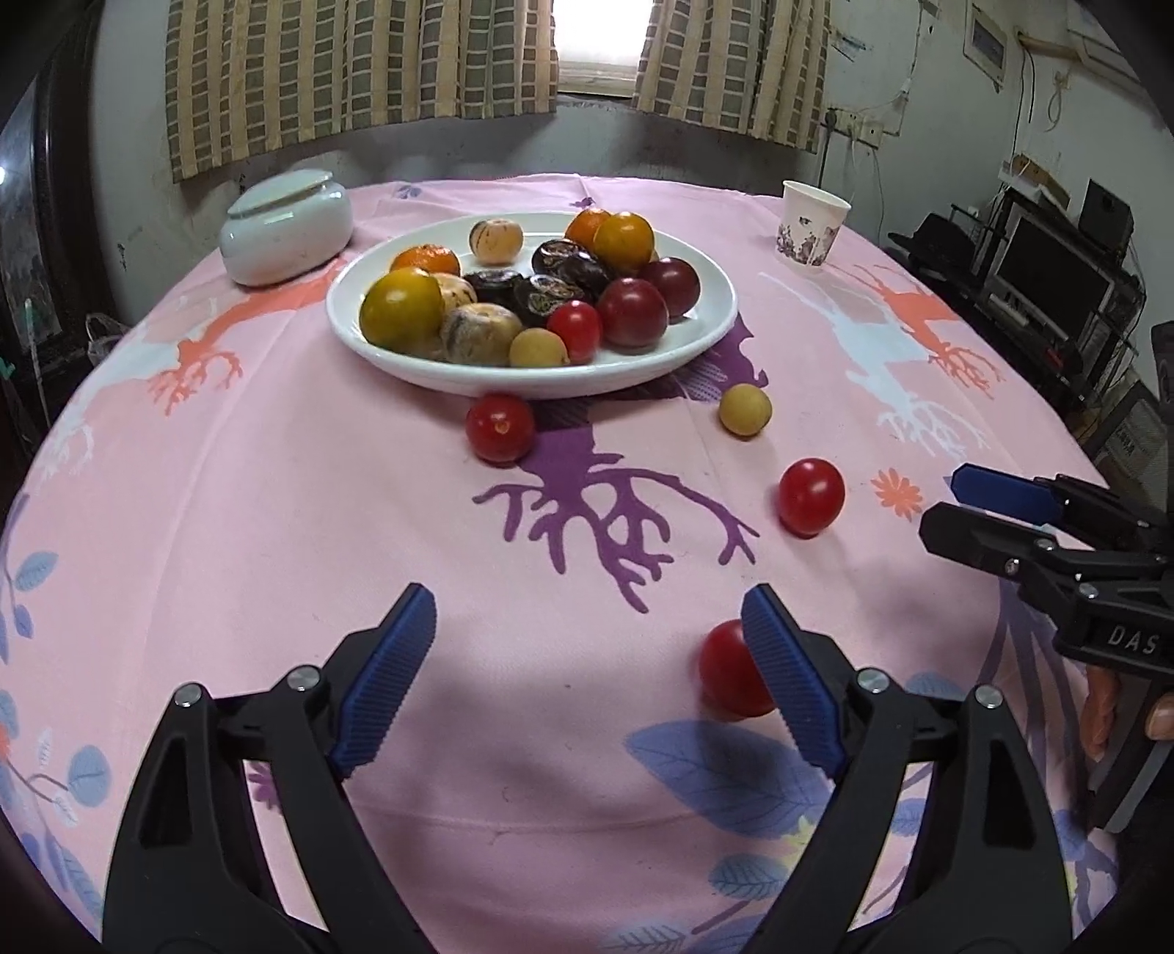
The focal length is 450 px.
Along the camera's axes, how far is it from the paper cup @ [811, 224] to the red tomato @ [500, 428] in each of left/right, up/down and forward/back? I need it in inches.
Answer:
left: 9.8in, down: 8.4in and back: 6.7in
I need the tan round fruit @ [743, 412] at the pale lidded jar. Do I move it left or right in the picture?
Answer:
left
Does the red tomato @ [500, 428] measure less than 0.69in in width? True or false?
Answer:
false
Would a robot that picked up the pale lidded jar and carried it to the red tomato @ [500, 428] need to move it farther from the camera or closer to the camera?
Answer:
closer
which way does the pale lidded jar move in the image to get to the red tomato @ [500, 428], up or down?
Answer:
down
Up or down: where is the tan round fruit @ [743, 412] in the image relative to the paper cup?
Answer:
down
The tan round fruit @ [743, 412] is fixed. To meet it, should the paper cup go farther from the camera or closer to the camera? Reply with one of those two words.
Answer:
closer
